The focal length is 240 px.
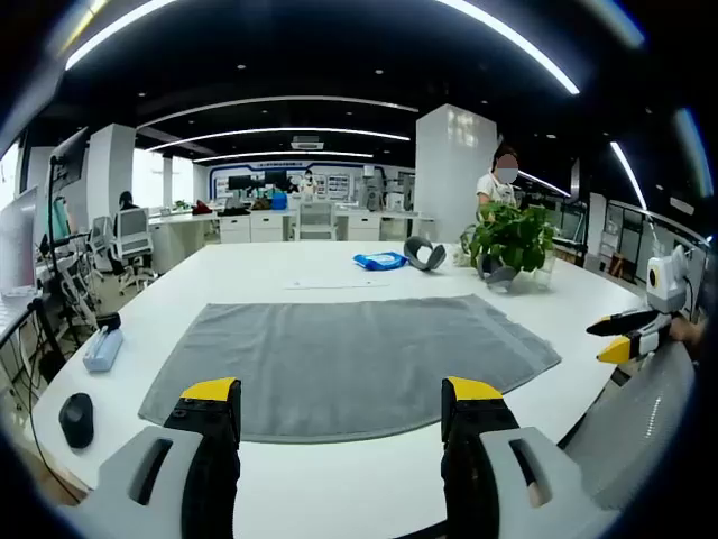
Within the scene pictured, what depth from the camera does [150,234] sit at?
83.80 inches

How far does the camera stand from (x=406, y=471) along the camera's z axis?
172 mm

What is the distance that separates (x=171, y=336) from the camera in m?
0.347

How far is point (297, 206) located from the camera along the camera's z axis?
110.89 inches

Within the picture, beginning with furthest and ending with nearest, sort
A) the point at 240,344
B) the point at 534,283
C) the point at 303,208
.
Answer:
the point at 303,208 → the point at 534,283 → the point at 240,344

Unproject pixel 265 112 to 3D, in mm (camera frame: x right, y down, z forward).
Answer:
(-1726, -3245, 3797)

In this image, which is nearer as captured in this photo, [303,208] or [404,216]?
[303,208]

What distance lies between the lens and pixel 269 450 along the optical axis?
188 mm

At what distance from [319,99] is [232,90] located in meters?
1.521

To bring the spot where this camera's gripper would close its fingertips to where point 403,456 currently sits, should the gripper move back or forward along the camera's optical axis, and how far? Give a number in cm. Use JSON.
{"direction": "forward", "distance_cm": 6.7}

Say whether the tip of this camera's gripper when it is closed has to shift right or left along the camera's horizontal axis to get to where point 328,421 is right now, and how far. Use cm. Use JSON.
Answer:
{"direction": "left", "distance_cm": 2.3}

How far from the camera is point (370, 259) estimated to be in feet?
2.598

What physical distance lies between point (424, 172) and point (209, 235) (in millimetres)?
3672

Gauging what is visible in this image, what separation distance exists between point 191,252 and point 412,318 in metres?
3.483

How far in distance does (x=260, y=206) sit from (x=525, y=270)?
11.879 feet

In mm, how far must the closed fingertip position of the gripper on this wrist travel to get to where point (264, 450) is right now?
175

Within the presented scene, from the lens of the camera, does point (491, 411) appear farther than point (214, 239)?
No

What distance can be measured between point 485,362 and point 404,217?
10.178ft

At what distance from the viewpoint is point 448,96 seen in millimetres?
2703

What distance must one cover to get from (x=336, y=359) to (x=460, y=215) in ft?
11.257

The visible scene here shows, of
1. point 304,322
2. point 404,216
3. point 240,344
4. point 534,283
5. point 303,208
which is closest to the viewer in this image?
point 240,344

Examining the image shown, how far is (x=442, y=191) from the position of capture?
3250 mm

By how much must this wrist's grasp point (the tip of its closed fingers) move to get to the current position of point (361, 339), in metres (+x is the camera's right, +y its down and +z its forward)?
(0.023, 0.068, 0.286)

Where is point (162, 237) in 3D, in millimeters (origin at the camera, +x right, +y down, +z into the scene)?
(-2495, -467, 2392)

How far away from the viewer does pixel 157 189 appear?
4049 millimetres

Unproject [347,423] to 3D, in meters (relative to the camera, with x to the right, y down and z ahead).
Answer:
(-0.004, 0.176, 0.236)

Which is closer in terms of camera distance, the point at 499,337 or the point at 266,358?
the point at 266,358
